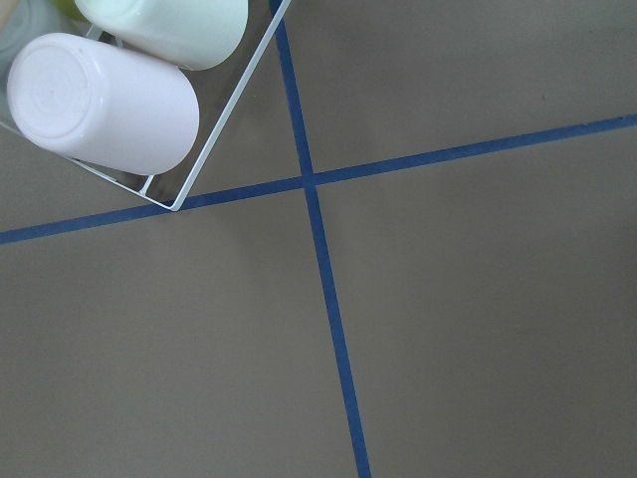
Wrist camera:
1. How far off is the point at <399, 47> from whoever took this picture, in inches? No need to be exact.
About 15 in.
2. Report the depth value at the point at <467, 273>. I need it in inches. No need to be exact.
About 15 in.
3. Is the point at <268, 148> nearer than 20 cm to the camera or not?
Nope.
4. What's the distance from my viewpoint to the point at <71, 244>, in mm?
About 377 mm.
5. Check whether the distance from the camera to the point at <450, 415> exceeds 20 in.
Nope.
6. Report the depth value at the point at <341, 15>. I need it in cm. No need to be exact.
About 39 cm.
